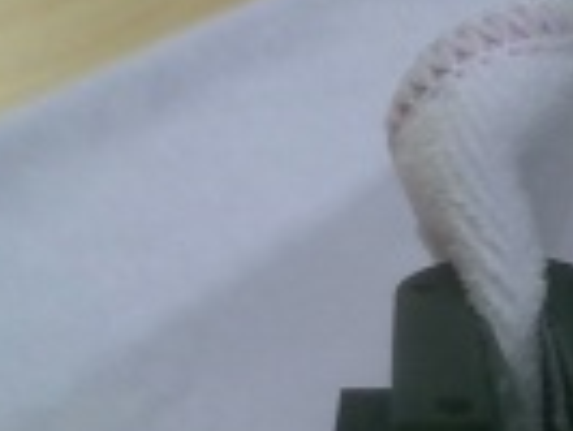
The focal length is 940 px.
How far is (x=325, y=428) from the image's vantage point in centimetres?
25.6

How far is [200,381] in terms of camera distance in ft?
0.874

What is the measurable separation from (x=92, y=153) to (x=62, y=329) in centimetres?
8.2

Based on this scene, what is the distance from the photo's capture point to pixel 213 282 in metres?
0.295

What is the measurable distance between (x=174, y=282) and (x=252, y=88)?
0.354 feet

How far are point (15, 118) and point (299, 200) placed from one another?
107 millimetres

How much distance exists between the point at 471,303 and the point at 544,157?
0.110 ft

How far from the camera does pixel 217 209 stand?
320 millimetres

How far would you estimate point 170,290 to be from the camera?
29.1 centimetres

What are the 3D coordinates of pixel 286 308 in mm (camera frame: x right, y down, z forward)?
(1, 29, 288)

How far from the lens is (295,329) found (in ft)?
0.927

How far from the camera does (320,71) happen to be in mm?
386

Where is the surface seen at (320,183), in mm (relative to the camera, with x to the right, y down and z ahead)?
(13, -11, 334)

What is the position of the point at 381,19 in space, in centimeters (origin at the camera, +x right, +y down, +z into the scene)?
(4.3, -8.6, 42.0)

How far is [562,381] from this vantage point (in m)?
0.083

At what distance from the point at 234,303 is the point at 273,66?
5.16 inches

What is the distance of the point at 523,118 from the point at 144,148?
0.237m

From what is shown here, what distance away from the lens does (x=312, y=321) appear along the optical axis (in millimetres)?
285
